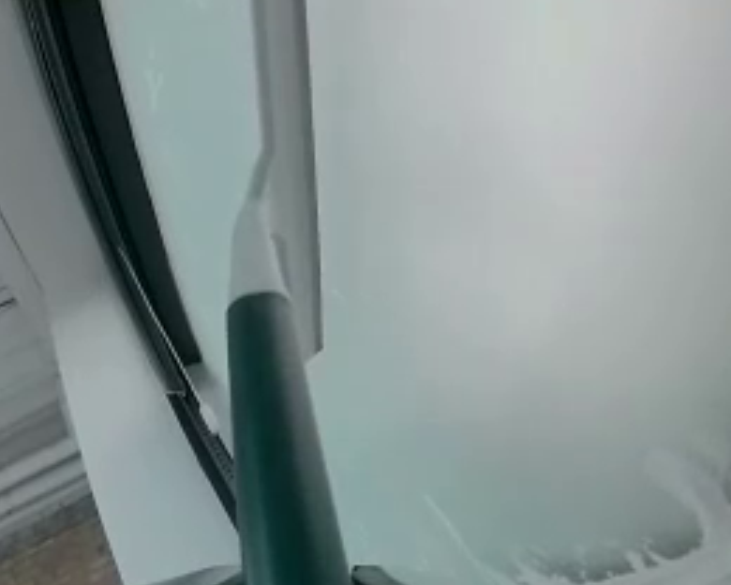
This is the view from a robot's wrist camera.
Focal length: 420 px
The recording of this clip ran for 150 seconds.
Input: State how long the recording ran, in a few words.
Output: 150 seconds
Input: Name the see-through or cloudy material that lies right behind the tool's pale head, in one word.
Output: glass
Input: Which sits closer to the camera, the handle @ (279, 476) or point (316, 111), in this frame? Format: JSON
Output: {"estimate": "handle @ (279, 476)"}
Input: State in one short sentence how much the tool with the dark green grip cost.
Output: The photo can't show what the tool cost.
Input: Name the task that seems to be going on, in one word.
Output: cleaning
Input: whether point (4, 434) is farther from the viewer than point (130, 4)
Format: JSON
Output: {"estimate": true}
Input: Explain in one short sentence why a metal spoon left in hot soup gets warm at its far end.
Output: Metal conducts heat well, so heat travels along the spoon from the soup.
